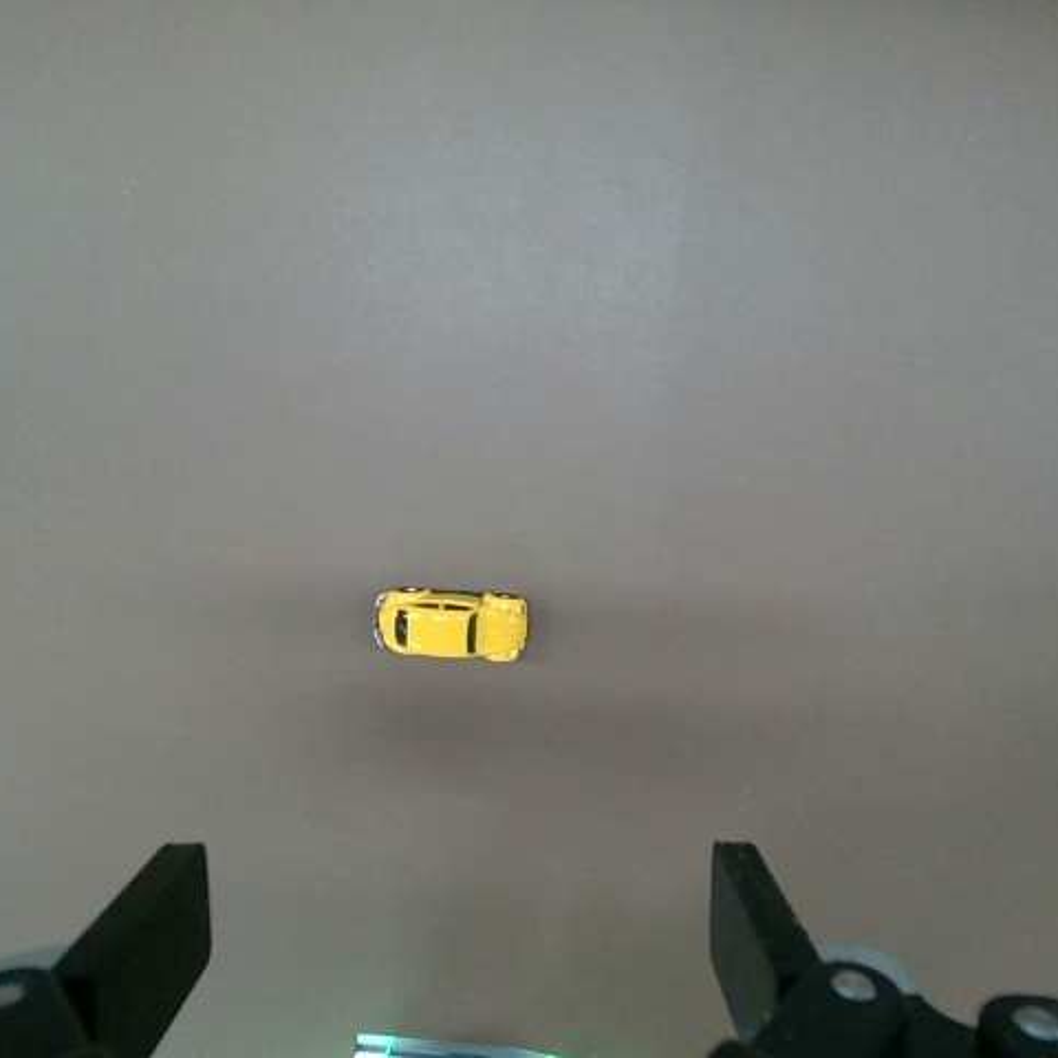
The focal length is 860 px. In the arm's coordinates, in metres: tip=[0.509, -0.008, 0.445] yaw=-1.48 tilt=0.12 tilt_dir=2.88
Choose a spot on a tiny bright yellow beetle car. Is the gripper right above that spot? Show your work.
Tiny bright yellow beetle car: at (450, 624)
Where the gripper would land: (527, 501)
Error right in the image ≈ -0.053 m
Error up in the image ≈ -0.081 m
Image right, in the arm's axes = (cos(yaw), sin(yaw)) = (cos(-1.48), sin(-1.48)) = (0.091, -0.996)
Image up, in the arm's axes = (-sin(yaw), cos(yaw)) = (0.996, 0.091)
Move = error right × image right + error up × image up = -0.053 × (0.091, -0.996) + (-0.081) × (0.996, 0.091) = (-0.085, 0.045) m
Target = tip + move = (0.509, -0.008) + (-0.085, 0.045) = (0.424, 0.037) m
Length of the move = √((-0.085)² + 0.045²) = 0.096 m
Lined up (within 0.02 m)? 0.096 ≥ 0.02, so no
